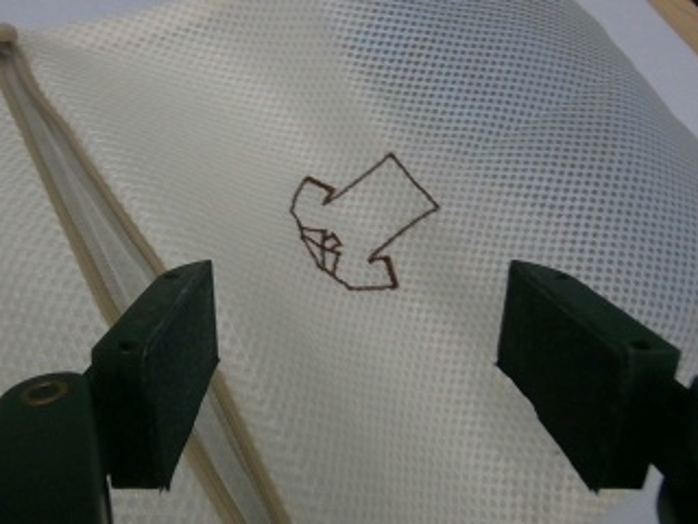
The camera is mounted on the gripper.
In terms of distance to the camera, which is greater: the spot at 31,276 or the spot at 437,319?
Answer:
the spot at 437,319
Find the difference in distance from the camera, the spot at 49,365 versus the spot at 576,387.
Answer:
about 0.066 metres
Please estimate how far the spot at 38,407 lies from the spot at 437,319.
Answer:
about 0.160 metres
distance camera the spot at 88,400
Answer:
about 0.063 metres
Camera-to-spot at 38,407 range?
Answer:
about 0.061 metres
